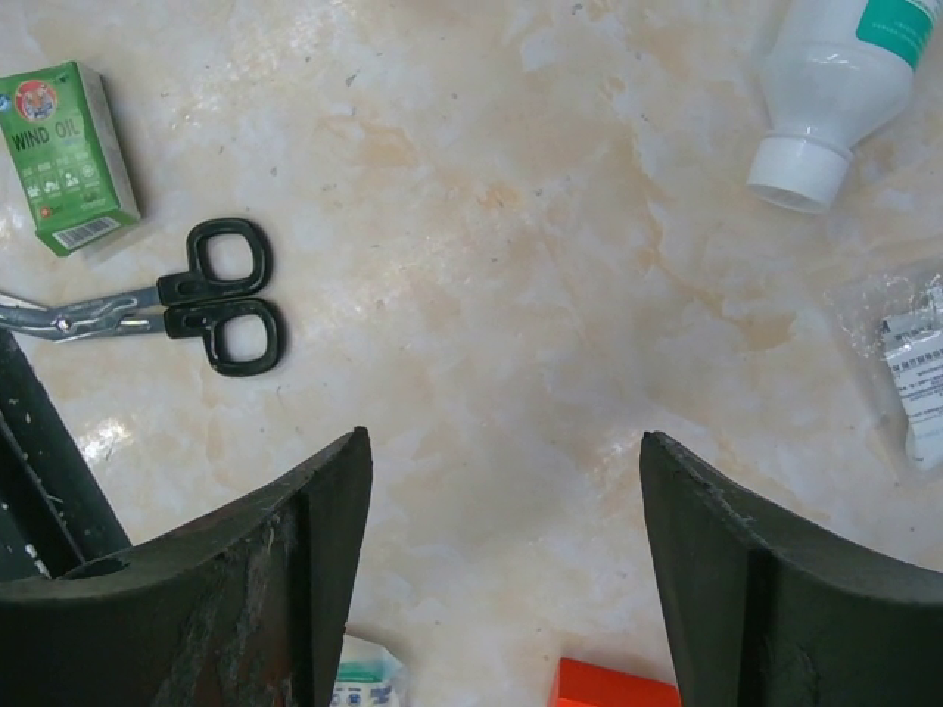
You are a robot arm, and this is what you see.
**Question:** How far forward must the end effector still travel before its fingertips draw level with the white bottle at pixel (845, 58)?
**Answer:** 107 millimetres

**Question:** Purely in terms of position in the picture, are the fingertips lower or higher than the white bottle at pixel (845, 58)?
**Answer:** lower

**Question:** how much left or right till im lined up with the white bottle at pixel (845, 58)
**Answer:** right by 100 millimetres

